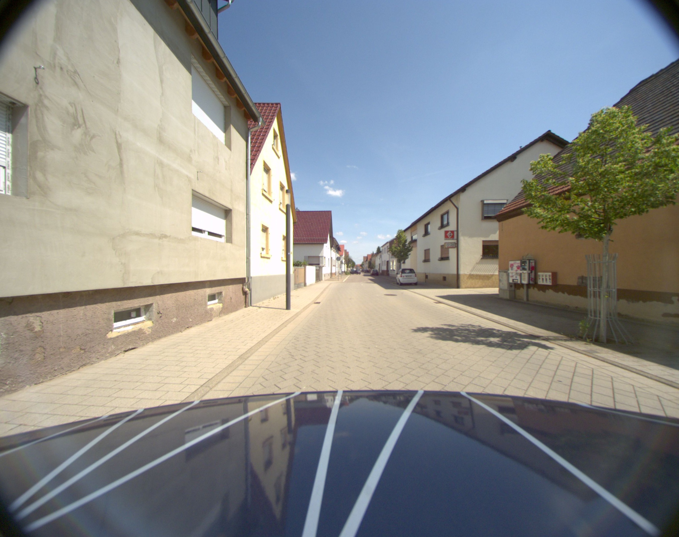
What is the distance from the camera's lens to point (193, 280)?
18.9 feet

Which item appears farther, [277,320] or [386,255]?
[386,255]

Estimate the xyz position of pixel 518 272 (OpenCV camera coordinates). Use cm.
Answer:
(786, 7, 1056)

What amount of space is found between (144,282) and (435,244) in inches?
872

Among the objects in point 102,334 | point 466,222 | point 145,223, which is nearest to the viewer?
point 102,334

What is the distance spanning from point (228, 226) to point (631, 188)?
984 cm

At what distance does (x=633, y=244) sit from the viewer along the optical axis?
6.63 m

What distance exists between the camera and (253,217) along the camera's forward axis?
32.3 ft

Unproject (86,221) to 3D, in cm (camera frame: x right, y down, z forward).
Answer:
(-366, -71, 343)

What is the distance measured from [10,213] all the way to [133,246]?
1.53 meters

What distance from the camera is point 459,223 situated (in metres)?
17.3

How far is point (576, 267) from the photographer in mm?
8317

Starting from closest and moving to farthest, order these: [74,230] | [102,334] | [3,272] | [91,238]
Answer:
[3,272] → [74,230] → [91,238] → [102,334]

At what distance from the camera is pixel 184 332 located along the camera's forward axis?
18.5ft

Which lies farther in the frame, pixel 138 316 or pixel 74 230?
pixel 138 316

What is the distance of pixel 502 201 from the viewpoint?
16670mm

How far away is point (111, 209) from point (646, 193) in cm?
874

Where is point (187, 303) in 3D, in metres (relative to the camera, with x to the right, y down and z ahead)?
(-3.72, 0.79, 5.80)

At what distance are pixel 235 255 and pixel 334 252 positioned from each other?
1632 inches

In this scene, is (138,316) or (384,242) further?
(384,242)

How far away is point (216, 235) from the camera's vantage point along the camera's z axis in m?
7.16

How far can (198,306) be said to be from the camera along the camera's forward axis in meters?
6.20

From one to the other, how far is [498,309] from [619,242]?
3814 mm
